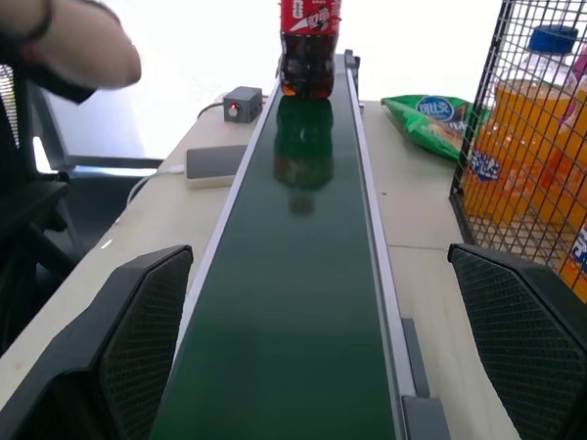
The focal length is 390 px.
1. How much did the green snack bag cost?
Can't tell from the photo.
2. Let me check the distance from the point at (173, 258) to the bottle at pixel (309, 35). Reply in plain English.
The Euclidean distance from the point at (173, 258) to the bottle at pixel (309, 35) measures 34.7 cm.
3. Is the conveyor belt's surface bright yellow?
No, the belt's surface is dark green.
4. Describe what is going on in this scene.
A dark green conveyor belt runs away from the camera along a light-coloured table, with a bottle of dark drink with a red label standing near its far end. To the right are a green snack bag and a black wire mesh basket holding bottles of orange drink, while a small box and a flat device with a cable sit on the left. Dark gripper fingers frame the bottom of the view, and part of a person's hand shows at the upper left.
